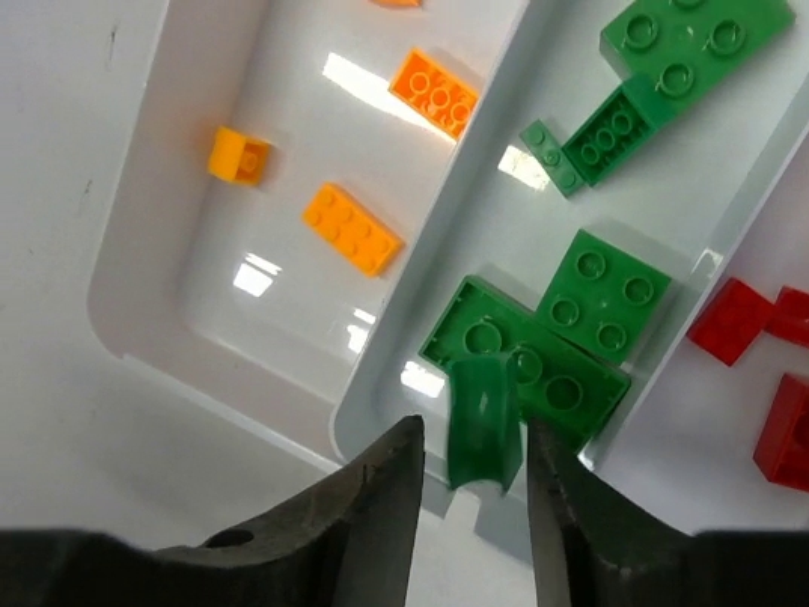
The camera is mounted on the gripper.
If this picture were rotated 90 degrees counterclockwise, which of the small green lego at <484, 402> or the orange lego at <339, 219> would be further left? the orange lego
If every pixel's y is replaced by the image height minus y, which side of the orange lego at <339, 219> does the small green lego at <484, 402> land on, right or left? right
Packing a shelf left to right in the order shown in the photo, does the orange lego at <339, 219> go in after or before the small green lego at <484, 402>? before
